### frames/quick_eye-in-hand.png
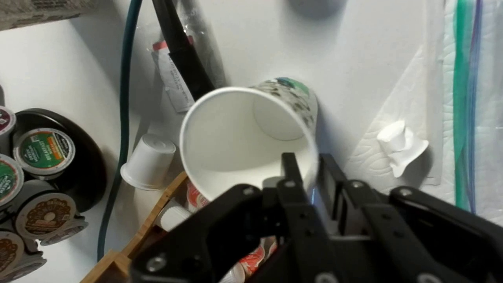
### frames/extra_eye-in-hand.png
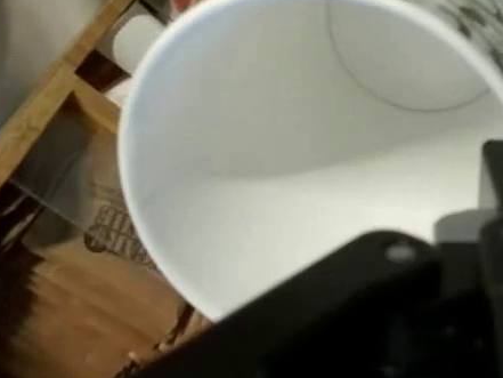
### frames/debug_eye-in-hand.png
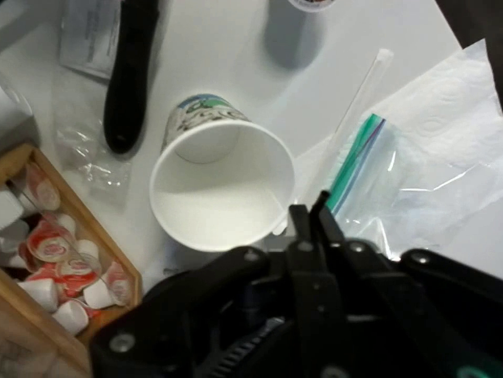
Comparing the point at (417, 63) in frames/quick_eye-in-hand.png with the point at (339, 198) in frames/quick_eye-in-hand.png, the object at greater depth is the point at (417, 63) in frames/quick_eye-in-hand.png.
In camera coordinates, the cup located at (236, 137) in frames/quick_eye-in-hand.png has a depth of twenty-three centimetres.
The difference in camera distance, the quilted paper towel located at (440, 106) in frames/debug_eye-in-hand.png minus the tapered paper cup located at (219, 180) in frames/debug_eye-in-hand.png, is five centimetres.
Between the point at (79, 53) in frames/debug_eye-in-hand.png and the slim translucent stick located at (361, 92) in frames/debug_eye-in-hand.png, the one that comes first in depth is the point at (79, 53) in frames/debug_eye-in-hand.png.
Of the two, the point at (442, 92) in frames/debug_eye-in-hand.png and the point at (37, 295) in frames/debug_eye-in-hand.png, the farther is the point at (442, 92) in frames/debug_eye-in-hand.png.
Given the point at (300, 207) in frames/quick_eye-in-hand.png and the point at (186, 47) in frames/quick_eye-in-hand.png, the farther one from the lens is the point at (186, 47) in frames/quick_eye-in-hand.png.
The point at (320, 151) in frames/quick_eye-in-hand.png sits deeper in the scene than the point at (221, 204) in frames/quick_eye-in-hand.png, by seventeen centimetres.
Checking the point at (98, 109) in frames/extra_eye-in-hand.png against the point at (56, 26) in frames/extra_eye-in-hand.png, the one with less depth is the point at (98, 109) in frames/extra_eye-in-hand.png.
